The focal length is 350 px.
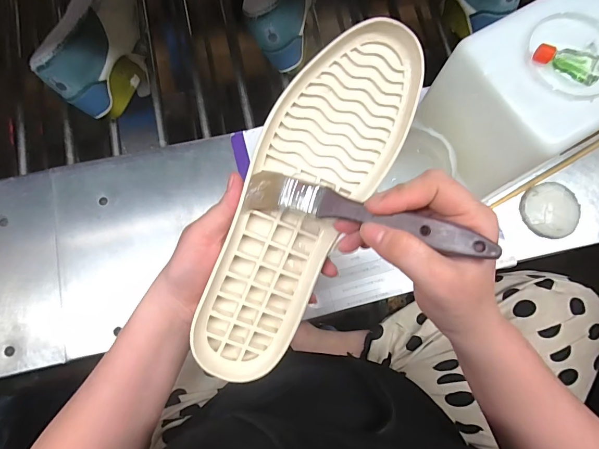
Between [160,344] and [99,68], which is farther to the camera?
[99,68]

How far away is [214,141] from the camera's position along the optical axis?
1.519ft

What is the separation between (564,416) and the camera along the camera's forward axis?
9.93 inches

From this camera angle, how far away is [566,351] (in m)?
0.438

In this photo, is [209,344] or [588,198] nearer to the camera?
[209,344]

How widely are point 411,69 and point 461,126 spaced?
0.358ft

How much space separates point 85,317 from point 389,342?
40.2cm

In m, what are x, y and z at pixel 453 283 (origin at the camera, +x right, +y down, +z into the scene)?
(0.091, 0.035, 0.209)

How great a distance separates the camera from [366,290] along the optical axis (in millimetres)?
417

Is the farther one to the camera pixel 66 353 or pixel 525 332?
pixel 525 332

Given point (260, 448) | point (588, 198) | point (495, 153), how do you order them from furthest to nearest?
point (588, 198), point (495, 153), point (260, 448)

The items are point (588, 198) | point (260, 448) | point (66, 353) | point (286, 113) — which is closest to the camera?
point (260, 448)

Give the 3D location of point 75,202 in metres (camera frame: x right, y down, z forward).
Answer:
(-0.274, -0.027, 0.432)

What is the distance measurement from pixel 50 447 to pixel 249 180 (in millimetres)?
262

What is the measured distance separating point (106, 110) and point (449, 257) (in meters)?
0.465

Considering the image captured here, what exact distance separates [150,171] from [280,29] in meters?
0.243

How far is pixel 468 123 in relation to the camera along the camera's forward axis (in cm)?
35.2

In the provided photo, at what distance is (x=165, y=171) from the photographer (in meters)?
0.450

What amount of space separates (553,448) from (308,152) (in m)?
0.281

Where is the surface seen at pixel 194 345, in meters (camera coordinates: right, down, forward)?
(-0.083, 0.096, 0.279)

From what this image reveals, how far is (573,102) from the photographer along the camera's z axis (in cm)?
29.5

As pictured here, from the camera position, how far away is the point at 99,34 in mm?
439

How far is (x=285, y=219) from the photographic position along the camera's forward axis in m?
0.293
